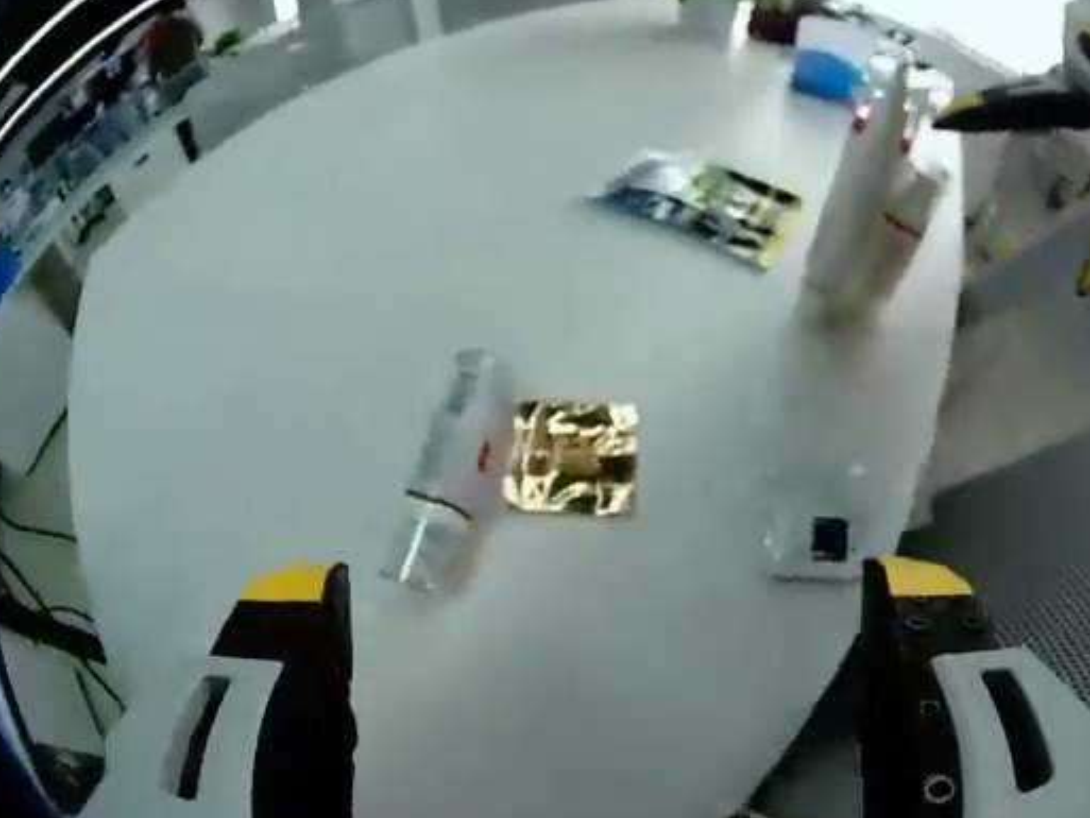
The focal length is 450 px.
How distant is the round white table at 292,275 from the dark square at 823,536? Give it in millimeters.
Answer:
422
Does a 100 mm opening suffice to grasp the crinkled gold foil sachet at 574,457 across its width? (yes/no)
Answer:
yes
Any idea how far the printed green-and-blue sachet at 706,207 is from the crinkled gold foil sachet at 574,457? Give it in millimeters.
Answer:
234
